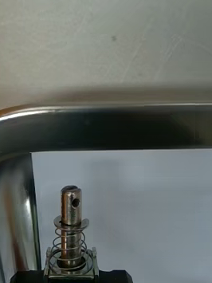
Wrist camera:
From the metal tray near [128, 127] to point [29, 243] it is 7 cm.
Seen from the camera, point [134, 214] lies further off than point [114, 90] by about 2 cm.
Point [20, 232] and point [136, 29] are 8 cm apart.
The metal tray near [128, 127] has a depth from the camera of 8 cm.
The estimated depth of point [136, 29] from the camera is 10 cm.
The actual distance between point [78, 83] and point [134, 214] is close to 6 cm.
